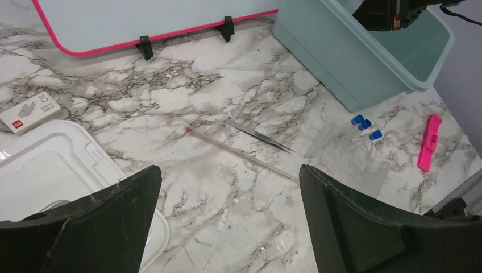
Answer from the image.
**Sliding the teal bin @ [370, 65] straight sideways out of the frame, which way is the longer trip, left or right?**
left

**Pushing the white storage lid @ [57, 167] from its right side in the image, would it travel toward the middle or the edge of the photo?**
the edge

